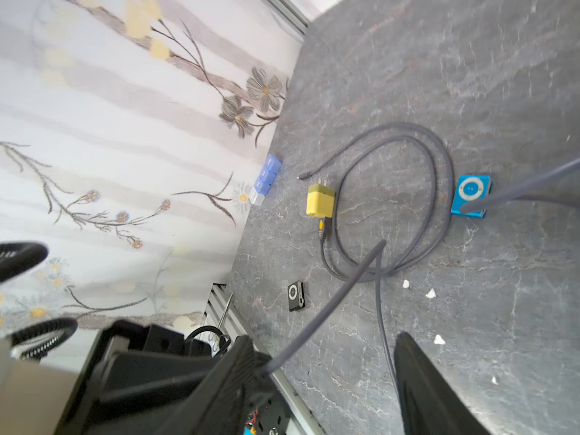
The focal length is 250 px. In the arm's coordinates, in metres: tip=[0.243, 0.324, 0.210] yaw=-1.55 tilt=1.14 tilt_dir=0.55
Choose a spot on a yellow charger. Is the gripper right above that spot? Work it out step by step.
Yellow charger: pixel (320, 194)
Where the gripper would land: (487, 342)
Error right in the picture ≈ -0.176 m
Error up in the picture ≈ 0.195 m
Picture right, in the arm's axes = (cos(yaw), sin(yaw)) = (cos(-1.55), sin(-1.55)) = (0.021, -1.000)
Picture up, in the arm's axes = (-sin(yaw), cos(yaw)) = (1.000, 0.021)
Move = error right × picture right + error up × picture up = -0.176 × (0.021, -1.000) + 0.195 × (1.000, 0.021) = (0.191, 0.180) m
Goal = tip + move = (0.243, 0.324) + (0.191, 0.180) = (0.434, 0.504) m
Distance to move = √(0.191² + 0.180²) = 0.262 m
Lined up (within 0.02 m)? 0.262 ≥ 0.02, so no
